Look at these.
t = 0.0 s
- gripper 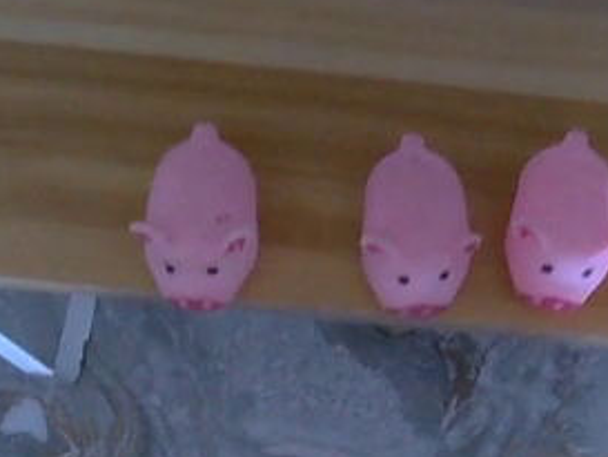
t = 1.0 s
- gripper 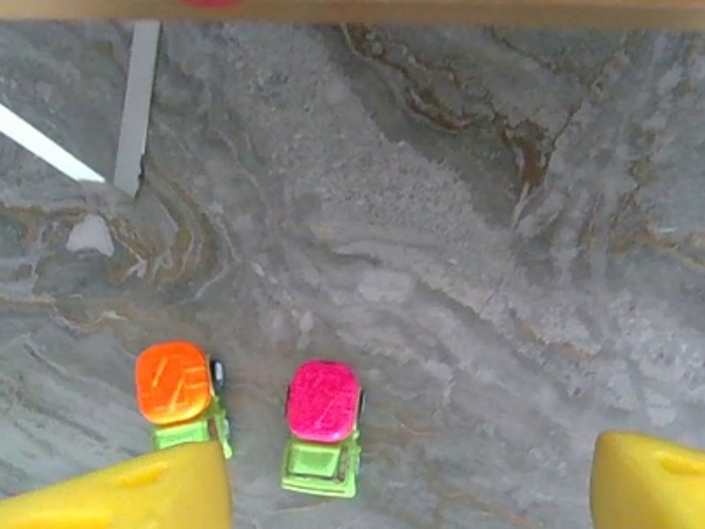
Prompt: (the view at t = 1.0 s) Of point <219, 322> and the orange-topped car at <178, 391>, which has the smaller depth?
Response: The orange-topped car at <178, 391>.

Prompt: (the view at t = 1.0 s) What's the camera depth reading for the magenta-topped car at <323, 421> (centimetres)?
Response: 25.8cm.

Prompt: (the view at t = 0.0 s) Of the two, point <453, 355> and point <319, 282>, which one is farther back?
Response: Point <453, 355>.

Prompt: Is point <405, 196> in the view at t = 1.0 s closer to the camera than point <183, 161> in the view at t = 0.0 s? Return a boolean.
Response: False

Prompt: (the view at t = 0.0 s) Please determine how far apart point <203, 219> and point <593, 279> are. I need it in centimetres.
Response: 10.9cm.

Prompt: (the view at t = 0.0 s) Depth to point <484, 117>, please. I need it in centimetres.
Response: 27.5cm.

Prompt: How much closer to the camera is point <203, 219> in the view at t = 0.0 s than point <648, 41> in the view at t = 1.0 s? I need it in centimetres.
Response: 6.1cm.

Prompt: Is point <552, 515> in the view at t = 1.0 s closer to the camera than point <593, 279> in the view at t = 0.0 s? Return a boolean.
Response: False

